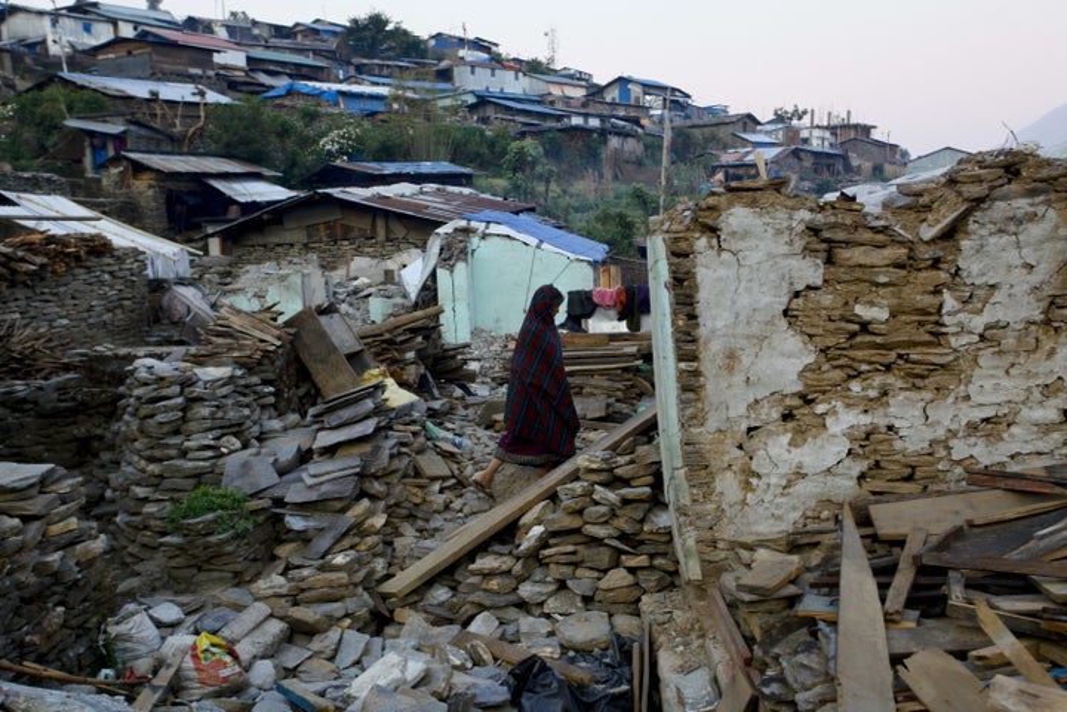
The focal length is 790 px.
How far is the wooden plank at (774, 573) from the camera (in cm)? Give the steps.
Opposite edges: (740, 591), (798, 556)
Real size: about 34.3 cm
Size in pixels = sqrt((798 - 740)^2 + (591 - 556)^2) = 68 px
Depth = focal length * real size / size in pixels = 790 * 34.3 / 68 = 398.5 cm
